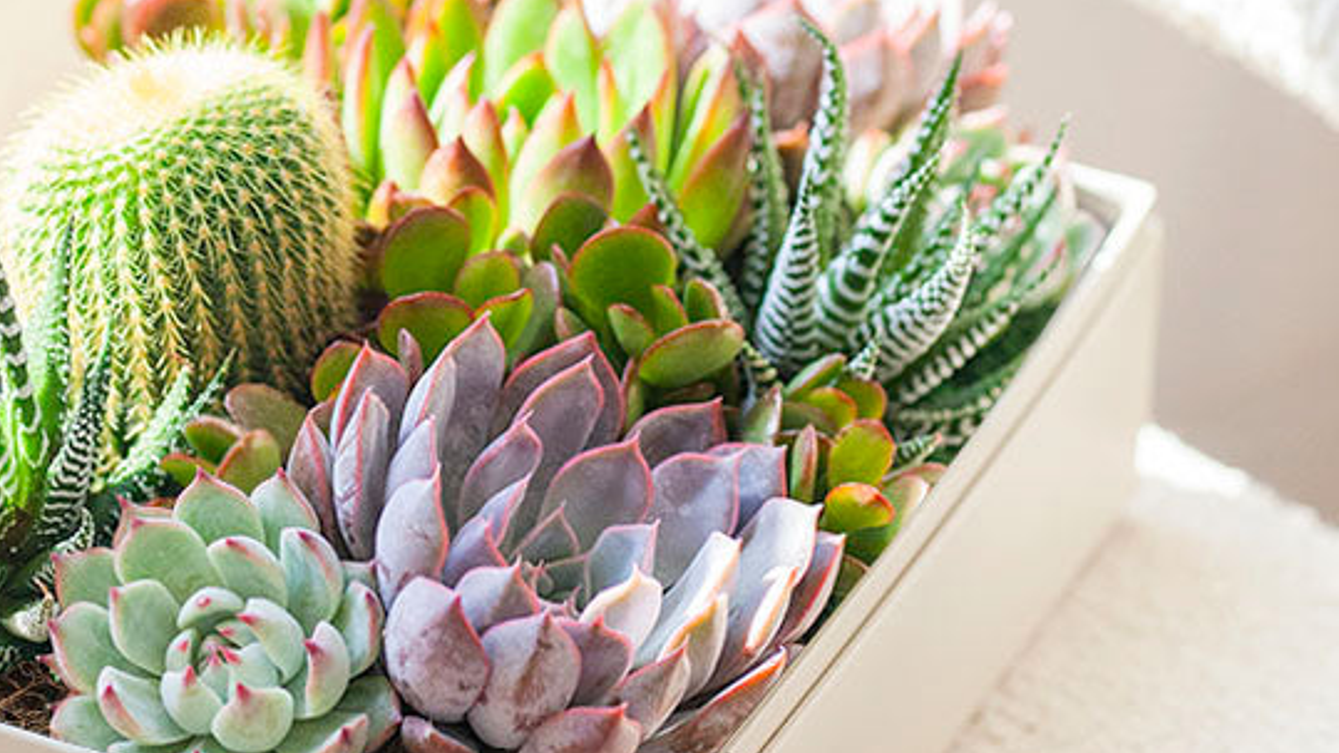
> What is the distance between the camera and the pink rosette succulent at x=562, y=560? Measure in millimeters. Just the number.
906
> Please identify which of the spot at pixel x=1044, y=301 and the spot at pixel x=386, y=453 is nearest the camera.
spot at pixel x=386, y=453
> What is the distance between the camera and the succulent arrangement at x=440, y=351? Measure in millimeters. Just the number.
976
